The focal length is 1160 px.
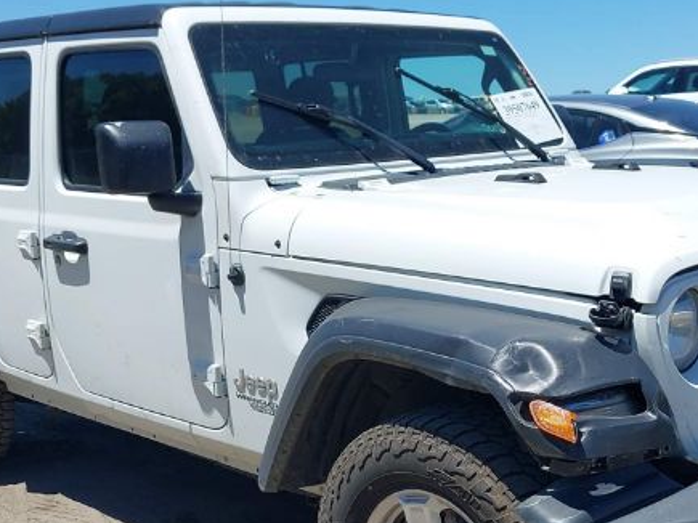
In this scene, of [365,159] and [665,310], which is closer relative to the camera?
[665,310]

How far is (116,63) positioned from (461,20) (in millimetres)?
1472

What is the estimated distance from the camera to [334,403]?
3444 mm

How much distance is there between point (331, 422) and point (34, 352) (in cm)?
193

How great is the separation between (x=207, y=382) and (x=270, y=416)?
335 millimetres

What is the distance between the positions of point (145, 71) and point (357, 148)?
0.80 metres

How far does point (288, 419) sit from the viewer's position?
342cm

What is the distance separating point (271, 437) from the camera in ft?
11.5

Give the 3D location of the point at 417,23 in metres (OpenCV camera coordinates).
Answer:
(0.28, -0.96, 4.75)

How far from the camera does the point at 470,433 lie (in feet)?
9.64

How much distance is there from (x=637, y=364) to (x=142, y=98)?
2.21 meters

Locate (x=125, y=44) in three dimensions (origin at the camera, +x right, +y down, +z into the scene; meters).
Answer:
(-0.79, -0.77, 4.28)

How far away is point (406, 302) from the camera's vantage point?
10.5ft

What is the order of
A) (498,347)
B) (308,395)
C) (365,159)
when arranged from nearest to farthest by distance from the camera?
(498,347), (308,395), (365,159)

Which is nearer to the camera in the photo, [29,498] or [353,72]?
[353,72]

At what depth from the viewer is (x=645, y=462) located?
2.86 m

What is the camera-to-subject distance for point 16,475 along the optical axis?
19.1 feet

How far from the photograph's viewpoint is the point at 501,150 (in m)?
4.57

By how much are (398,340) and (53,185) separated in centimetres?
216

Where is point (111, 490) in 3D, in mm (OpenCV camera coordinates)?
(-1126, 1088, 5547)

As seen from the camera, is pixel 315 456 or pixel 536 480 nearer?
pixel 536 480

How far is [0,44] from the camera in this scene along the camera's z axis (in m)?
5.07

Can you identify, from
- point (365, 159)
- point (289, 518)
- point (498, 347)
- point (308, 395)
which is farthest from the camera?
point (289, 518)
